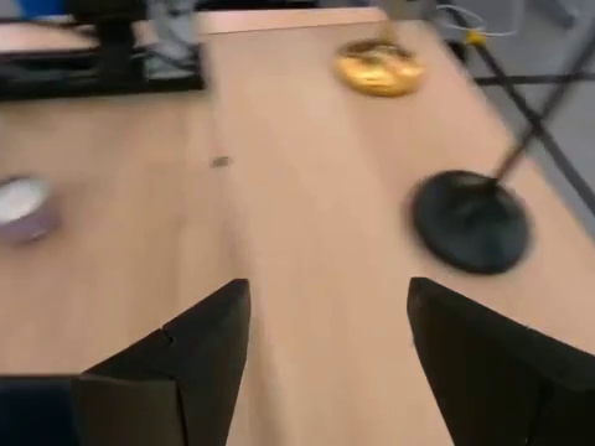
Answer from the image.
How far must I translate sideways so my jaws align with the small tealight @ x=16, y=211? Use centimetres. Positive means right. -25
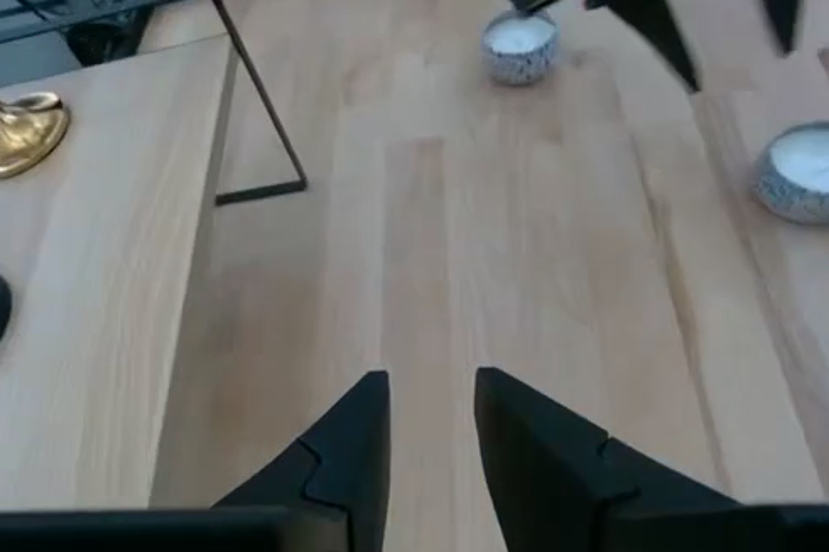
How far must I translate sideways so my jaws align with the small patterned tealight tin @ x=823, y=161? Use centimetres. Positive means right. +26
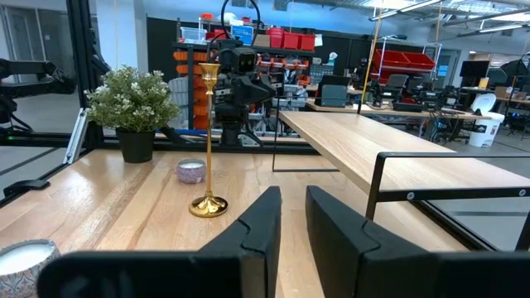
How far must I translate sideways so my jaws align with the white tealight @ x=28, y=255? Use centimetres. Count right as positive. -27
